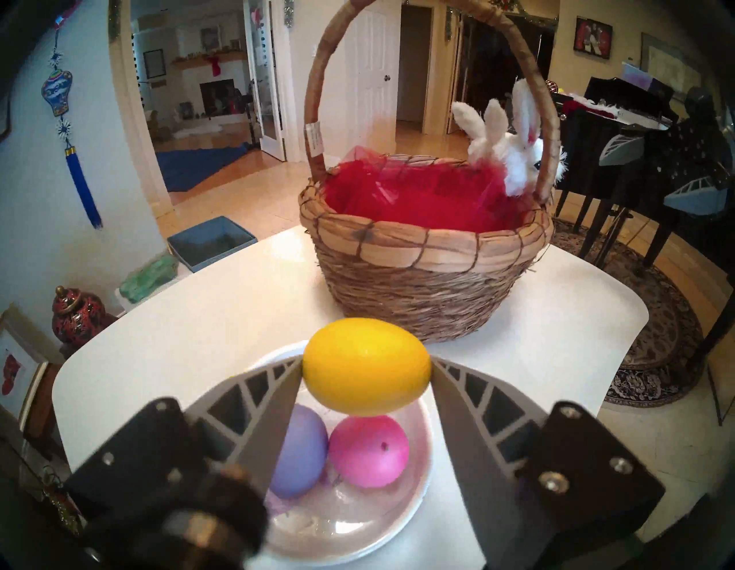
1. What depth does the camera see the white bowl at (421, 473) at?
Somewhere near 14.4 centimetres.
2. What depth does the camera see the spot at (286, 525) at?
Somewhere near 14.9 centimetres.
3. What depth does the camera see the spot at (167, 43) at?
Somewhere near 362.0 centimetres.
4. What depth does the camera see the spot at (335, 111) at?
Somewhere near 278.2 centimetres.
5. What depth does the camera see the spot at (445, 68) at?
Somewhere near 380.6 centimetres.
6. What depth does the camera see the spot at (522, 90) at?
Somewhere near 19.4 centimetres.
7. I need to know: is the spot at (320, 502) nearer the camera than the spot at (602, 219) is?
Yes.
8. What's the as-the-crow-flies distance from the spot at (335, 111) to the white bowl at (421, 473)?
That's roughly 327.9 centimetres.
